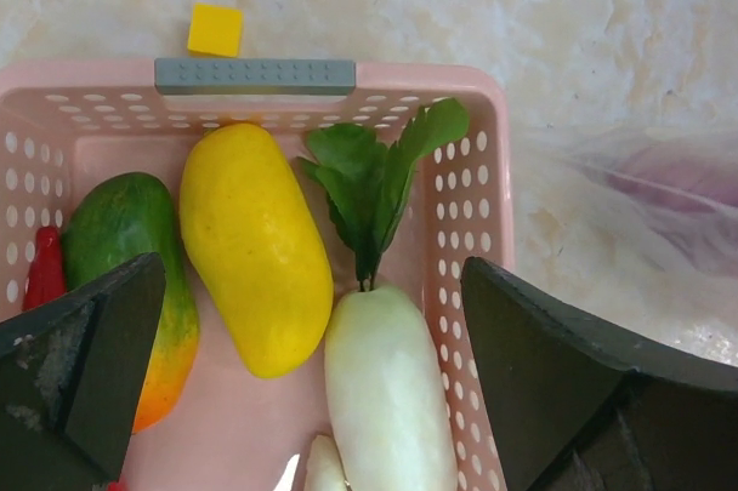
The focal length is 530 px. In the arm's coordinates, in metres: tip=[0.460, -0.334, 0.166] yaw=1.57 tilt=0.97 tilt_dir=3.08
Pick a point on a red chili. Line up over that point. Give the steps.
Red chili: pixel (47, 285)
Spot straight below the gripper: (292, 266)
Error right in the image ≈ -0.102 m
Error up in the image ≈ -0.007 m
Image right, in the arm's axes = (cos(yaw), sin(yaw)) = (cos(1.57), sin(1.57)) = (0.001, 1.000)
Image up, in the arm's axes = (-sin(yaw), cos(yaw)) = (-1.000, 0.001)
Move = error right · image right + error up · image up = -0.102 · (0.001, 1.000) + (-0.007) · (-1.000, 0.001) = (0.007, -0.102) m
New position = tip + move = (0.460, -0.334) + (0.007, -0.102) = (0.467, -0.436) m
Distance to move = √(0.007² + (-0.102)²) = 0.102 m
Already lined up (within 0.02 m)? 0.102 ≥ 0.02, so no
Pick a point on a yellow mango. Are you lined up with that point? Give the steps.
Yellow mango: pixel (251, 239)
Spot straight below the gripper: (292, 266)
Error right in the image ≈ -0.018 m
Error up in the image ≈ 0.012 m
Image right, in the arm's axes = (cos(yaw), sin(yaw)) = (cos(1.57), sin(1.57)) = (0.001, 1.000)
Image up, in the arm's axes = (-sin(yaw), cos(yaw)) = (-1.000, 0.001)
Move = error right · image right + error up · image up = -0.018 · (0.001, 1.000) + 0.012 · (-1.000, 0.001) = (-0.012, -0.018) m
New position = tip + move = (0.460, -0.334) + (-0.012, -0.018) = (0.448, -0.352) m
Distance to move = √((-0.012)² + (-0.018)²) = 0.022 m
Lined up (within 0.02 m)? 0.022 ≥ 0.02, so no
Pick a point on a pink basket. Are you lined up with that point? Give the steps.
Pink basket: pixel (79, 121)
Spot straight below the gripper: (292, 266)
Error right in the image ≈ -0.100 m
Error up in the image ≈ 0.067 m
Image right, in the arm's axes = (cos(yaw), sin(yaw)) = (cos(1.57), sin(1.57)) = (0.001, 1.000)
Image up, in the arm's axes = (-sin(yaw), cos(yaw)) = (-1.000, 0.001)
Move = error right · image right + error up · image up = -0.100 · (0.001, 1.000) + 0.067 · (-1.000, 0.001) = (-0.067, -0.100) m
New position = tip + move = (0.460, -0.334) + (-0.067, -0.100) = (0.393, -0.434) m
Distance to move = √((-0.067)² + (-0.100)²) = 0.120 m
Lined up (within 0.02 m)? 0.120 ≥ 0.02, so no
